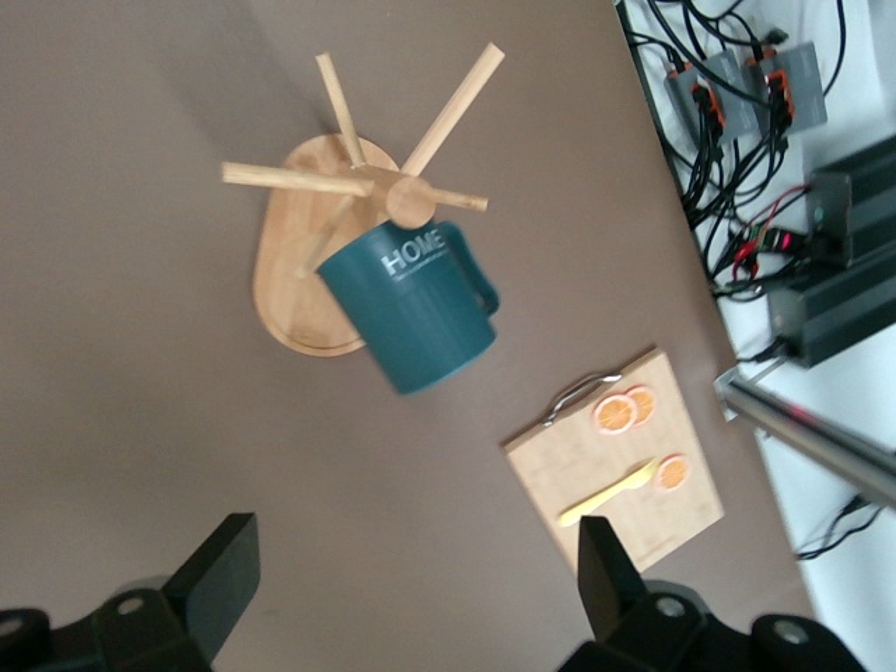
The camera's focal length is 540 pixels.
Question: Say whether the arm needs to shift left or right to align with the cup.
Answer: Left.

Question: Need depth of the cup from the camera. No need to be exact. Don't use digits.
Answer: Twelve inches.

